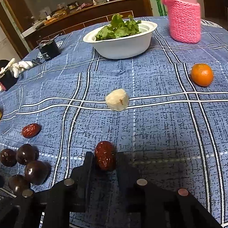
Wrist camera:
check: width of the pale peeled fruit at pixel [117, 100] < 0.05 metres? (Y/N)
Y

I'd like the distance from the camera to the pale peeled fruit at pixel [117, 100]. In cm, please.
16 centimetres

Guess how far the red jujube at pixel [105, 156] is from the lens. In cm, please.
12 centimetres

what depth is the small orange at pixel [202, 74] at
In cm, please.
14 centimetres

